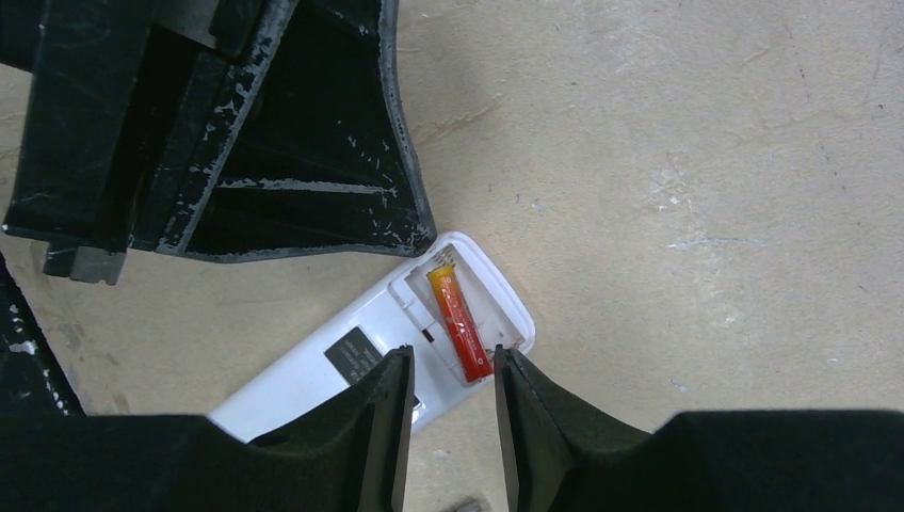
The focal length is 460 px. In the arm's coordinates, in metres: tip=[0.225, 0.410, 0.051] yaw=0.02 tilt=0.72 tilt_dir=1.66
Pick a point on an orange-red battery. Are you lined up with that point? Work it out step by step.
Orange-red battery: at (444, 283)
Going straight down, the gripper lands at: (458, 329)
Offset right in the image ~ -0.006 m
Offset up in the image ~ 0.016 m
Image right, in the arm's axes = (cos(yaw), sin(yaw)) = (cos(0.02), sin(0.02)) = (1.000, 0.020)
Image up, in the arm's axes = (-sin(yaw), cos(yaw)) = (-0.020, 1.000)
Move = offset right * image right + offset up * image up = -0.006 * (1.000, 0.020) + 0.016 * (-0.020, 1.000) = (-0.006, 0.016) m
Target = tip + move = (0.225, 0.410) + (-0.006, 0.016) = (0.219, 0.426) m
Distance to move = sqrt((-0.006)**2 + 0.016**2) = 0.017 m
Lined up (within 0.02 m)? 0.017 < 0.02, so yes
